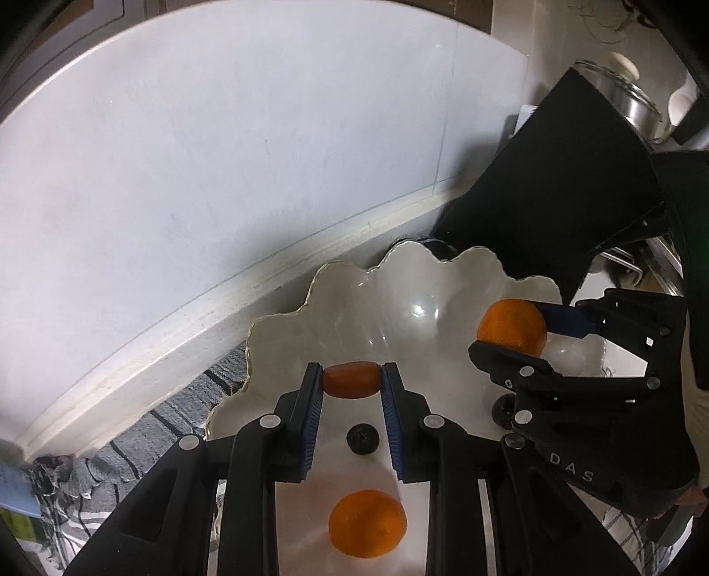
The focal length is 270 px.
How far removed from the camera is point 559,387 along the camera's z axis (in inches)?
3.16

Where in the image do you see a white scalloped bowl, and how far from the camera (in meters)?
(399, 284), 0.197 meters

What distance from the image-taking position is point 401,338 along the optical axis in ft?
0.675

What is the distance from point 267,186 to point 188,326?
117 mm

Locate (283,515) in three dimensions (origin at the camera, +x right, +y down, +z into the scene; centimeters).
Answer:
(-3.9, 12.4, 11.8)

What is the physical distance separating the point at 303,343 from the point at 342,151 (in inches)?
5.36

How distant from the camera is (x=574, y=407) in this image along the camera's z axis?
7.3 cm

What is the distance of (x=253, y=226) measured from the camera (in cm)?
17.4

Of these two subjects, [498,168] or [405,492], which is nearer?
[405,492]

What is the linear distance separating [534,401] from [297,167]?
186 mm

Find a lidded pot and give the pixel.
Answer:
(621, 98)

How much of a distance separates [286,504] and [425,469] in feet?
0.378

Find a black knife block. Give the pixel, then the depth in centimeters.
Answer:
[554,195], 14.7 centimeters

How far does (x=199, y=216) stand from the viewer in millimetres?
141

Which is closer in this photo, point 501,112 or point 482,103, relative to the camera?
point 482,103

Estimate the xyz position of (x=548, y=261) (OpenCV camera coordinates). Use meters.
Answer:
(0.161, -0.032, 0.178)

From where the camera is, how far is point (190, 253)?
15.3cm

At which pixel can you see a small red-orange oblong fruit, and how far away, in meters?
[352,380], 0.113 meters

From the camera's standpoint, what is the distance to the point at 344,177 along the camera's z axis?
0.638 ft

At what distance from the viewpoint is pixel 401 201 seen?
10.02 inches

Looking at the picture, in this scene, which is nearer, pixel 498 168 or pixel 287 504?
pixel 287 504

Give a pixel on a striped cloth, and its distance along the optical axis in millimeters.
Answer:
(146,426), 164 millimeters
